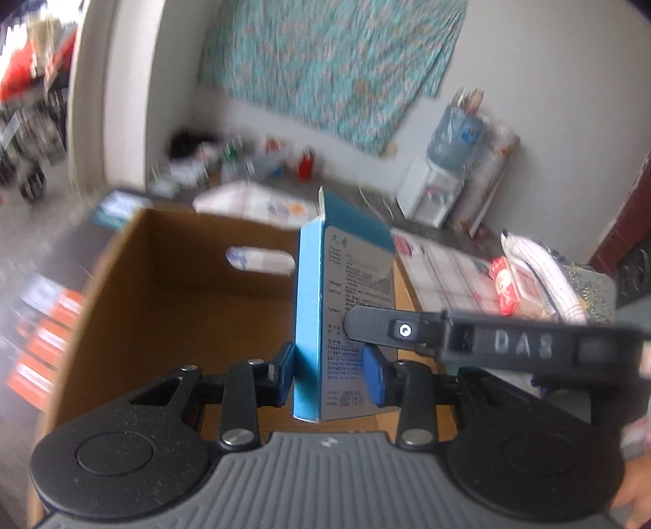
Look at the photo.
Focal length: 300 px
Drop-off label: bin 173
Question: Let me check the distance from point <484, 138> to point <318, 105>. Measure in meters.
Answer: approx. 1.05 meters

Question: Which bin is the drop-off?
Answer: The drop-off is bin 173.

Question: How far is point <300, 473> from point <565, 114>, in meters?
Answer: approx. 2.55 meters

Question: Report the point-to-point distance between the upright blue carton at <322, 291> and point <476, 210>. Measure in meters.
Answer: approx. 2.03 meters

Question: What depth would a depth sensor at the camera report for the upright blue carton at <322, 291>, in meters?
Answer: approx. 0.16 meters

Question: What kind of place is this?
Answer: It is a cluttered indoor room with pale walls and assorted household goods.

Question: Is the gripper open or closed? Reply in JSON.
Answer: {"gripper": "closed"}

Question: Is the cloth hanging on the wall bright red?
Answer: No, the cloth hanging on the wall is teal with a mottled pattern.

